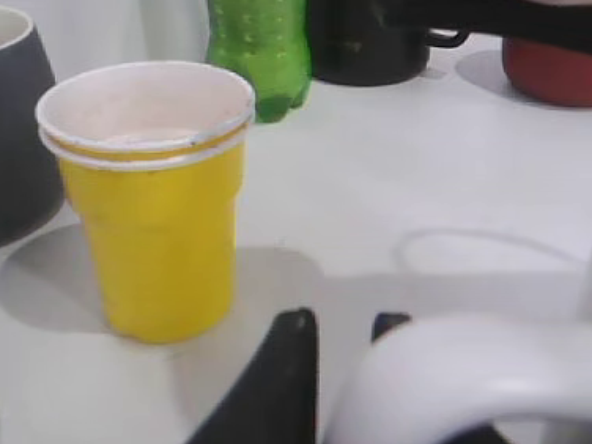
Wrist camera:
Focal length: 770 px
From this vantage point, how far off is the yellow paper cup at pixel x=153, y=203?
24.5 cm
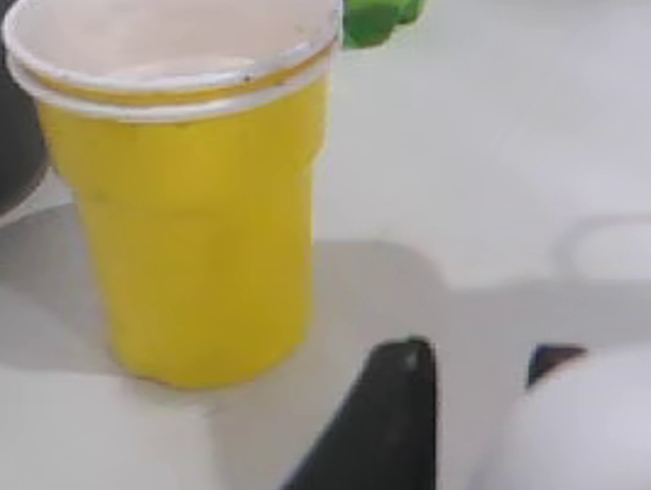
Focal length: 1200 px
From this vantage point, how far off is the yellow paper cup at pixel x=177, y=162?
24.5 cm
